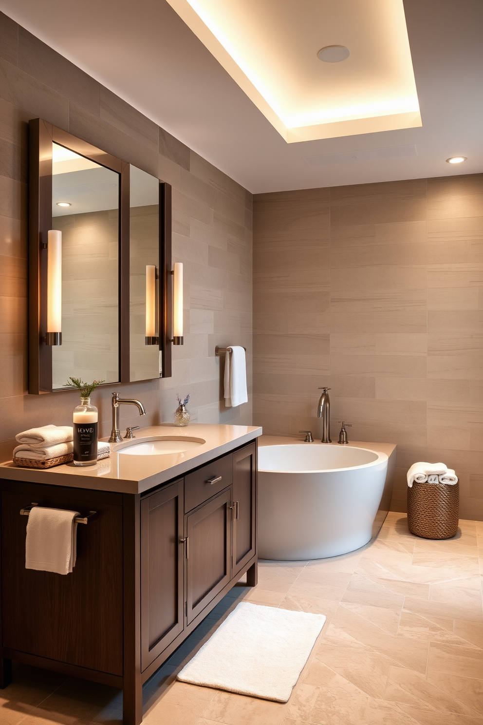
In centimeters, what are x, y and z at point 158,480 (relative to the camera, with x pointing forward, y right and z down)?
(192, -28, 39)

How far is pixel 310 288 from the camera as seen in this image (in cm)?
445

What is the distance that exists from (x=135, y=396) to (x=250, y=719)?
4.97 ft

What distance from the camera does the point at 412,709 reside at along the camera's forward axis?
1979 millimetres

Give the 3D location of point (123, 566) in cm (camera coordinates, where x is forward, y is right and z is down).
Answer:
(185, -38, 66)

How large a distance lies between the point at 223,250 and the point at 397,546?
7.36 feet

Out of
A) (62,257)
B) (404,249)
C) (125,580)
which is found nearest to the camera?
(125,580)

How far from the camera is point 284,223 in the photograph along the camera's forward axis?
449cm

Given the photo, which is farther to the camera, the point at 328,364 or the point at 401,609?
the point at 328,364

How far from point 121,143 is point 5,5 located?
0.81 meters

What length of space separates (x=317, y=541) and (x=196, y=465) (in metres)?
1.42

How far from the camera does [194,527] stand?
227cm

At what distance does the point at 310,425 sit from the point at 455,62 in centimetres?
271

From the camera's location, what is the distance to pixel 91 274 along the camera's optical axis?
2.49 metres

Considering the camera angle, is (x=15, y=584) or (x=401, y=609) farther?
(x=401, y=609)

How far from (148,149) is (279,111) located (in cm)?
90

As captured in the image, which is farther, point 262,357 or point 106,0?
point 262,357

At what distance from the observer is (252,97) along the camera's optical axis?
2826 mm

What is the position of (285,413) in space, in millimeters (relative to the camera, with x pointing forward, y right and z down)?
(4539, 348, 402)

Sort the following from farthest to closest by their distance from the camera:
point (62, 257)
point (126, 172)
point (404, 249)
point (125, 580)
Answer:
point (404, 249)
point (126, 172)
point (62, 257)
point (125, 580)

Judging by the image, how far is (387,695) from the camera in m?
2.06

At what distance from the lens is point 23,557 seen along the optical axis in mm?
2004

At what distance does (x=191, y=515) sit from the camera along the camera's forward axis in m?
2.24
